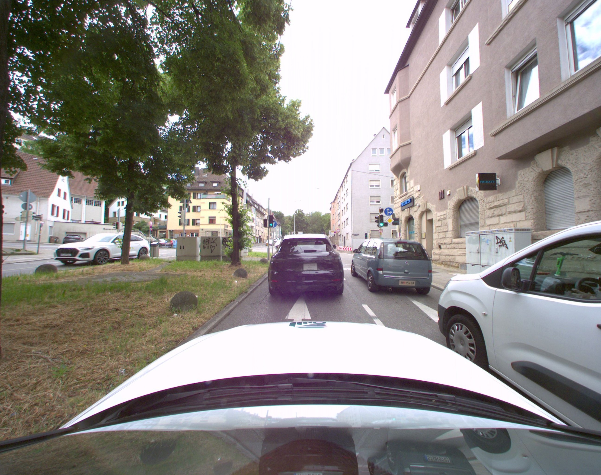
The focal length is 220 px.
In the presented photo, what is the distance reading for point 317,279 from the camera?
17.2ft

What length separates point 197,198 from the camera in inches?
2017

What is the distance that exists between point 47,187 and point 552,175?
168 ft

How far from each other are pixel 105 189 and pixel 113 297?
6.44m

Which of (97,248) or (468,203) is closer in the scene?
(468,203)

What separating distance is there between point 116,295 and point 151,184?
6.48m

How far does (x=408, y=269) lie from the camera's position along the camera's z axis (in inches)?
240

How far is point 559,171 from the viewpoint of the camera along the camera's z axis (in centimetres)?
633

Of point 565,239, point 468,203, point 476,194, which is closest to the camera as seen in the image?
point 565,239

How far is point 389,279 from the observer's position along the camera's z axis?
20.0 ft

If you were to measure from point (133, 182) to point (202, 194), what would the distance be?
45646 mm

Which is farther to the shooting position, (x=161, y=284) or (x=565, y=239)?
(x=161, y=284)

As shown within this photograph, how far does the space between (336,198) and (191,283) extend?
184ft

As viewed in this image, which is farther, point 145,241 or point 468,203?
point 145,241

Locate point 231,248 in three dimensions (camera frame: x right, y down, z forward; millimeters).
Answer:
(-3360, 578, 10280)

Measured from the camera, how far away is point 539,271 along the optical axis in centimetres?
264

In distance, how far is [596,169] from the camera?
5.36m

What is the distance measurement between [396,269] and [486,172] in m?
6.08

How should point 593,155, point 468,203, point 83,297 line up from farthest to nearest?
point 468,203, point 593,155, point 83,297

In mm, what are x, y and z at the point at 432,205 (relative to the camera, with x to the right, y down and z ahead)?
(7073, -1688, 12457)

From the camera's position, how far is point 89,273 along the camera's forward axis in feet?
25.6

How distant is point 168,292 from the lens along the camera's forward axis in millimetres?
5236

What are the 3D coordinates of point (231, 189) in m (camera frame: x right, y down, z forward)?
(-3.22, -2.00, 9.82)
